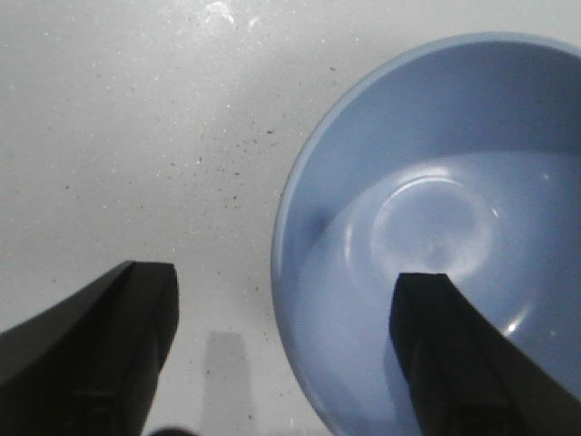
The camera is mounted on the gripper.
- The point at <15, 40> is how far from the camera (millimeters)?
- ~179 millimeters
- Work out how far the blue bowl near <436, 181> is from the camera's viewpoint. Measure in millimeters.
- ~185 millimeters
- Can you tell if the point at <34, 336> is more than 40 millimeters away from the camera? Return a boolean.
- true
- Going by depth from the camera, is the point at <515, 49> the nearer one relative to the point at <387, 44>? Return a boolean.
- true
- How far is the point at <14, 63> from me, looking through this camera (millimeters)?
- ~179 millimeters
